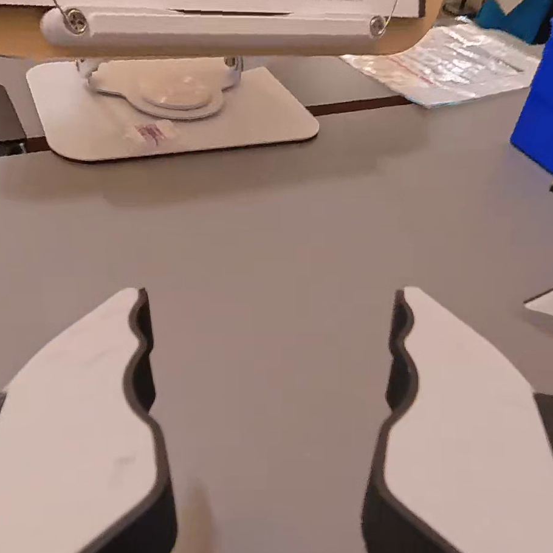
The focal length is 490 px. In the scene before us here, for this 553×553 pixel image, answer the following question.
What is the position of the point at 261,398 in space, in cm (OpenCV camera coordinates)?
(-0.8, 6.3, 23.7)

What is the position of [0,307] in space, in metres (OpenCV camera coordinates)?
(-0.146, 0.019, 0.256)

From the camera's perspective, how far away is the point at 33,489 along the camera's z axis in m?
0.068

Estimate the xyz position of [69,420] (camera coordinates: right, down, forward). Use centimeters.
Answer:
(-3.5, 2.5, 8.0)

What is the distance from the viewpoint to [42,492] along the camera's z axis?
6.7cm

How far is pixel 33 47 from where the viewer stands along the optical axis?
279 millimetres

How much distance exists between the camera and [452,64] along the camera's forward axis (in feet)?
2.078

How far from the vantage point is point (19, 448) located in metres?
0.075

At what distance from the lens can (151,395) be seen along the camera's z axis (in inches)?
4.22

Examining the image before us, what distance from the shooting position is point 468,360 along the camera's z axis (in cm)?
9.6

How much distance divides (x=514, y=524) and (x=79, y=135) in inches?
15.49

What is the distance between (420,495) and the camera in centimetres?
6.7

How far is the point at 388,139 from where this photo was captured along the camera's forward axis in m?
0.465
